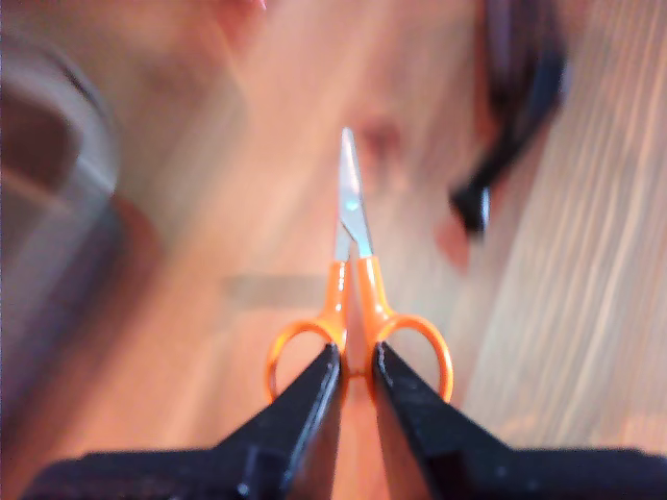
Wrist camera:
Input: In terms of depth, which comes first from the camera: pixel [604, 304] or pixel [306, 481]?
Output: pixel [306, 481]
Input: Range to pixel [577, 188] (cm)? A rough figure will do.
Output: 20
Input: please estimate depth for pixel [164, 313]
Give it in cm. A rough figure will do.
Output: 19
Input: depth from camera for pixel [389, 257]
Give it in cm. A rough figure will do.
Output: 19
